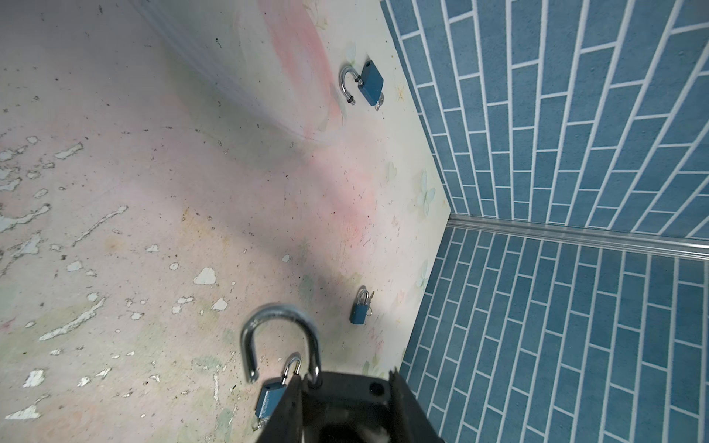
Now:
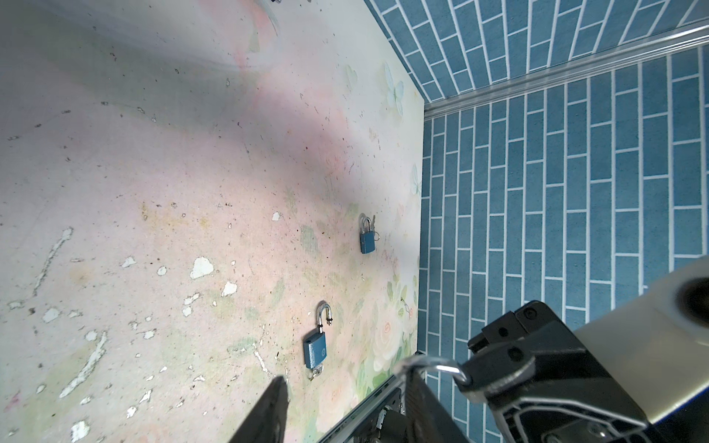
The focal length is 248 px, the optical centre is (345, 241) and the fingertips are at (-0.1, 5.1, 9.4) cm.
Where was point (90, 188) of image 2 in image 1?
[156, 183]
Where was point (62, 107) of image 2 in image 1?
[168, 124]
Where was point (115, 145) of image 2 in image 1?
[189, 160]
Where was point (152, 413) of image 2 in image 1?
[99, 392]
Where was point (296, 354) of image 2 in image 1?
[251, 395]
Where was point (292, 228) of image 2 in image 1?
[295, 274]
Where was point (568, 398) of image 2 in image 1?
out of view
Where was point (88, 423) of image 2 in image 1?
[45, 374]
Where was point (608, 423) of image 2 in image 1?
out of view
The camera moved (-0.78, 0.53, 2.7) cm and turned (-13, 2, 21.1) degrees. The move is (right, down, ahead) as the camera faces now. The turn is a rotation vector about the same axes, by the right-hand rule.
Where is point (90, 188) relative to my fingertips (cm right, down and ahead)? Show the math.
Same point in image 1: (156, 183)
Lens distortion: small, but non-square pixels can throw off triangulation
Depth ≈ 17.4 cm
Right of the camera = (x − centre x) × depth ÷ focal length = (90 − 345) × 17.4 ÷ 248 = -17.9 cm
Down from the camera = (y − centre y) × depth ÷ focal length = (188 − 241) × 17.4 ÷ 248 = -3.7 cm
From the fingertips = (right, down, depth) − fingertips = (-17.9, -3.7, 17.4) − (-0.1, 5.1, 9.4) = (-17.8, -8.8, 8.0) cm
Between the fingers? no
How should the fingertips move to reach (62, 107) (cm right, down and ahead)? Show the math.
Same point in image 1: (168, 124)
Lens distortion: small, but non-square pixels can throw off triangulation
Depth ≈ 16.3 cm
Right of the camera ≈ -18.4 cm
Down from the camera ≈ -8.3 cm
From the fingertips = (right, down, depth) − fingertips = (-18.4, -8.3, 16.3) − (-0.1, 5.1, 9.4) = (-18.3, -13.4, 6.9) cm
Between the fingers? no
